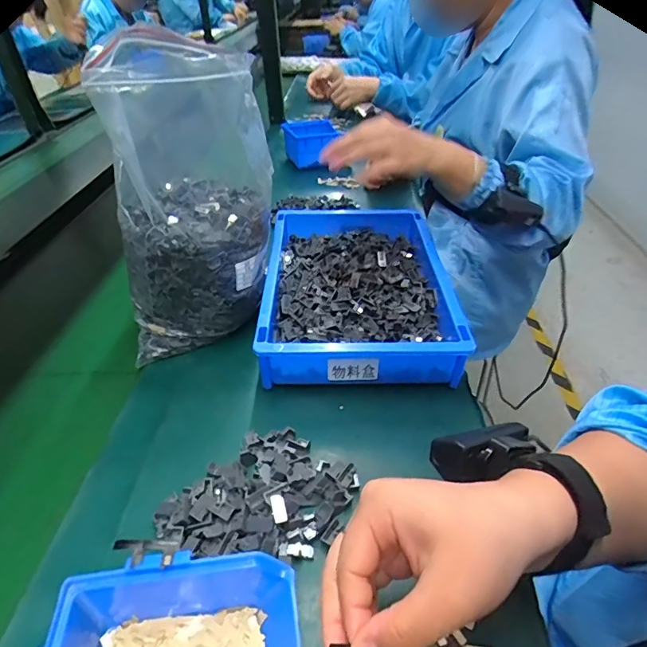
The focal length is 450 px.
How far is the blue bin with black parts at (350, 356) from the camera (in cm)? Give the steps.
Edges: (252, 345), (474, 345)
Physical size ~ 27.4 cm
Size in the image = 474 - 252 = 222 px
Distance from the camera = focal length * physical size / size in the image = 450 * 27.4 / 222 = 55.5 cm
